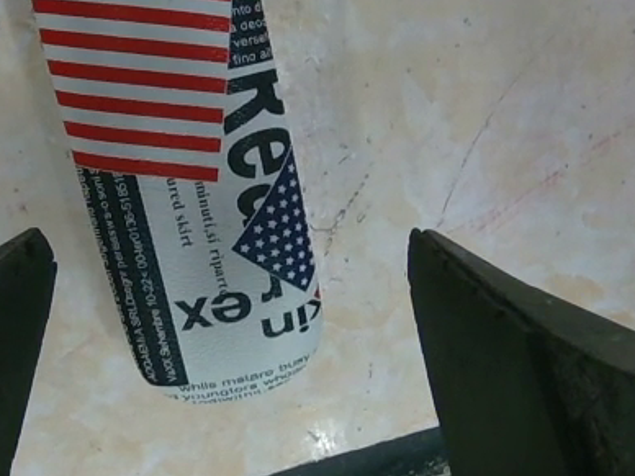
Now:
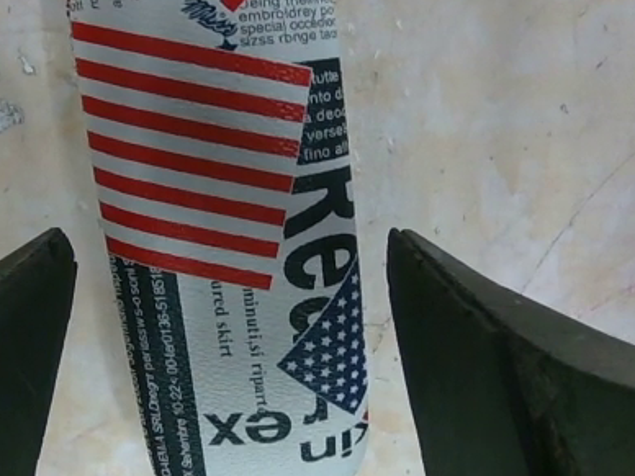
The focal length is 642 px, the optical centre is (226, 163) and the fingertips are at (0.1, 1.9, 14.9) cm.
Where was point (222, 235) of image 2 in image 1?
[171, 136]
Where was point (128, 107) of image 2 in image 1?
[79, 33]
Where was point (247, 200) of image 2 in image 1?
[189, 103]
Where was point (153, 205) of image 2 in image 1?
[109, 117]
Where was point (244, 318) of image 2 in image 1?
[198, 209]
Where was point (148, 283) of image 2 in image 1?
[112, 188]
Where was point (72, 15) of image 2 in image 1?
out of view
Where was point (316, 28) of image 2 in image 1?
out of view
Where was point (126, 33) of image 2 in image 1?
out of view
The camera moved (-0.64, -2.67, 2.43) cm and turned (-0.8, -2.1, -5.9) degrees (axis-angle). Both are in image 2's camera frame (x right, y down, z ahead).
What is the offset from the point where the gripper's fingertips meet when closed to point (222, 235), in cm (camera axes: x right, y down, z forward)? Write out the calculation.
In image 1: (171, 136)
Lens distortion: small
With the camera's turn undone = (171, 136) rotated by (0.8, 2.1, 5.9) degrees = (198, 123)
Shift in y = 123 - 235 = -112 px
Pixels from centre = 123 - 163 = -40 px
Depth = (focal length * move down - pixels from centre * move ahead) / shift = (642 * (-2.67) - (-40) * 2.43) / (-112) = (-1714.14 - (-97.2)) / (-112) = -1616.94 / (-112) = 14.4 cm
Right of the camera = (x - centre x) * depth / focal length = (222 - 226) * 14.4 / 642 = -0.1 cm
Down from the camera = (y - centre y) * depth / focal length = (235 - 163) * 14.4 / 642 = 1.6 cm
Offset = (right, down, depth) - fingertips = (-0.1, 1.6, 14.4) - (0.1, 1.9, 14.9) = (-0.2, -0.3, -0.5) cm
Would the fingertips close on that exact spot? yes
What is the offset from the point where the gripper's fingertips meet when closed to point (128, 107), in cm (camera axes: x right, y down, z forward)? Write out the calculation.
In image 1: (79, 33)
Lens distortion: small
With the camera's turn undone = (79, 33) rotated by (0.8, 2.1, 5.9) degrees = (118, 11)
Shift in y = 11 - 107 = -96 px
Pixels from centre = 11 - 163 = -152 px
Depth = (focal length * move down - pixels from centre * move ahead) / shift = (642 * (-2.67) - (-152) * 2.43) / (-96) = (-1714.14 - (-369.36)) / (-96) = -1344.78 / (-96) = 14.0 cm
Right of the camera = (x - centre x) * depth / focal length = (128 - 226) * 14.0 / 642 = -2.1 cm
Down from the camera = (y - centre y) * depth / focal length = (107 - 163) * 14.0 / 642 = -1.2 cm
Offset = (right, down, depth) - fingertips = (-2.1, -1.2, 14.0) - (0.1, 1.9, 14.9) = (-2.2, -3.1, -0.9) cm
Would the fingertips close on that exact spot? no
